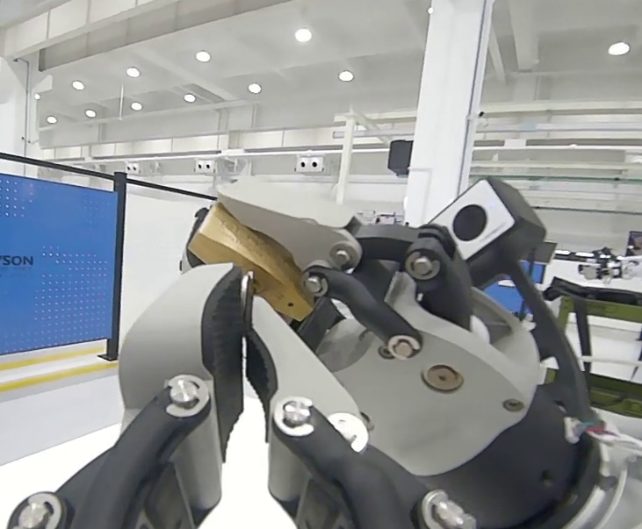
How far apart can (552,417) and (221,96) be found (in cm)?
708.1

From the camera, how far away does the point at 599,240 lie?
5.908 m

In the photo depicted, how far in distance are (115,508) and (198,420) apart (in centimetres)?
2.5

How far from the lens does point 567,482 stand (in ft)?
0.530

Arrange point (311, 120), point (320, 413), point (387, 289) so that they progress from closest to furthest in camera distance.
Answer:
point (320, 413), point (387, 289), point (311, 120)

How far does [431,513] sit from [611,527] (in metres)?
0.135

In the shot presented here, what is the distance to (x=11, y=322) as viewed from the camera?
1711 mm

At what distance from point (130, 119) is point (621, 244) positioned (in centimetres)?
730.6

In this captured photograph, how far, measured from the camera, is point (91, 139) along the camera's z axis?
22.343ft

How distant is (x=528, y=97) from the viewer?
587.4cm

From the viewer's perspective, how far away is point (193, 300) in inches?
4.15

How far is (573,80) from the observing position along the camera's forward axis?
5793 mm

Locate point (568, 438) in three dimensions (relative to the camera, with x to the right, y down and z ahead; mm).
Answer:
(93, 65, 163)

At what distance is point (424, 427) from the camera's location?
0.150 metres

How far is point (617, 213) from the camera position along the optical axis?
5886 mm

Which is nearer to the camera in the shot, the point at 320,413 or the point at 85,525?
the point at 85,525

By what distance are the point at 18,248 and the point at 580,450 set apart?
213.8cm

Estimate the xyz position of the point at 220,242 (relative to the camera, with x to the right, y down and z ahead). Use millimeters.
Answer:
(-35, -8, 147)

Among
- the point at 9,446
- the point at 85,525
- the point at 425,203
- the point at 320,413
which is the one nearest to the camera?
the point at 85,525

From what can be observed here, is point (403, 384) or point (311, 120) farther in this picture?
point (311, 120)

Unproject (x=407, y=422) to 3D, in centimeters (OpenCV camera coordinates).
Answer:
(3.1, 5.7, 15.2)

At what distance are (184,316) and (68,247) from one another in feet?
7.112

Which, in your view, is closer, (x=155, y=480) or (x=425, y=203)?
(x=155, y=480)
